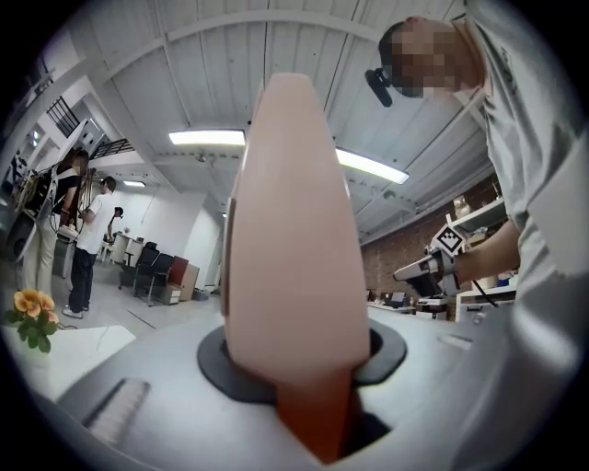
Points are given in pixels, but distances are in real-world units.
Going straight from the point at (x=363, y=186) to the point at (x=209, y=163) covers nine feet.
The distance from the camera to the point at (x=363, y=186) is eight feet.
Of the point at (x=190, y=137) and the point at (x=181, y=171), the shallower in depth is the point at (x=190, y=137).
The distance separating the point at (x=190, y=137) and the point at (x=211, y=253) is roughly twelve feet.
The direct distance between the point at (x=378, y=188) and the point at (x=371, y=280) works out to eight feet.
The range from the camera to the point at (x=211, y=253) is thirteen feet.
